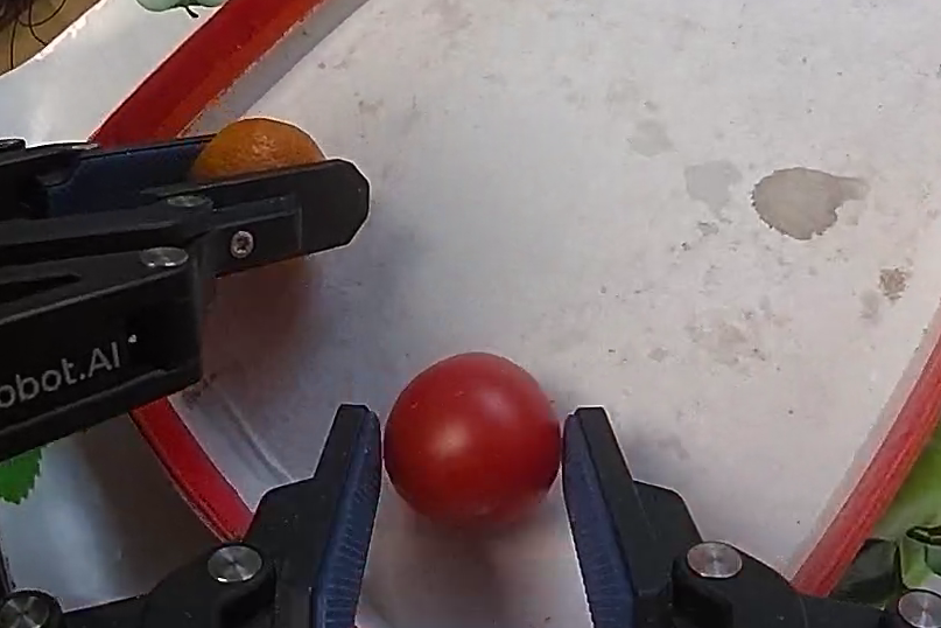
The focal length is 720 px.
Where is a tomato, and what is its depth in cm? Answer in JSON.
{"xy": [475, 437], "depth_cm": 11.2}
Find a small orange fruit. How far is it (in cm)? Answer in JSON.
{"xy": [247, 147], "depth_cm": 15.7}
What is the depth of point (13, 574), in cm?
12.5
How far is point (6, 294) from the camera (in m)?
0.080
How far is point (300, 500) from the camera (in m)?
0.092
